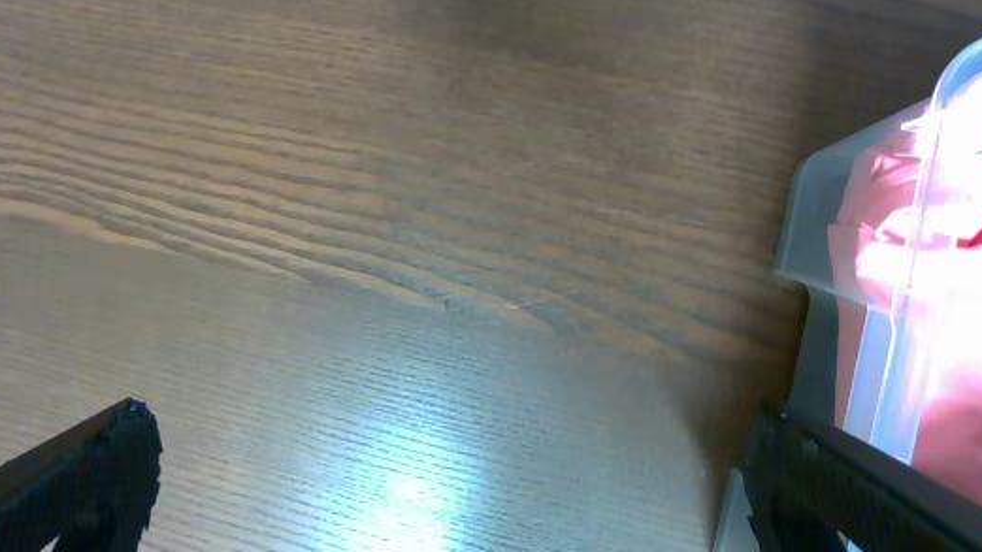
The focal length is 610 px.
1. Left or right of the claw is the container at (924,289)?
right
2. So is the pink cloth at (969,291) left of the fingers, or right of them?
right
3. Tell me how much farther the gripper must advance to line up with the pink cloth at (969,291).
around 0.113m
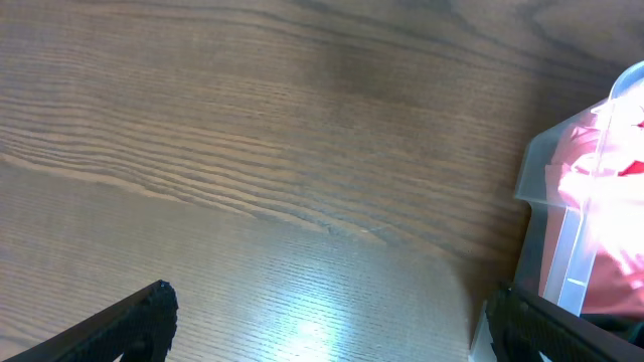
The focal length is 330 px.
4. Left or right of the claw is the pink cloth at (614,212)?
right
5. Tell me how much farther the gripper must advance to line up with the pink cloth.
around 0.116m
